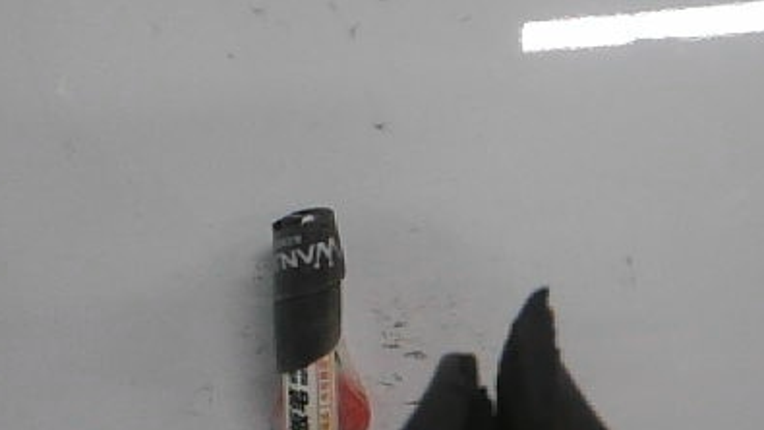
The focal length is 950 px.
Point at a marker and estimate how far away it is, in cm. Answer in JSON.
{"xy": [306, 246], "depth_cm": 27.3}
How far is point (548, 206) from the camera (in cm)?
30.3
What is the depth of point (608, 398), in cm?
31.2
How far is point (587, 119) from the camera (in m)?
0.301
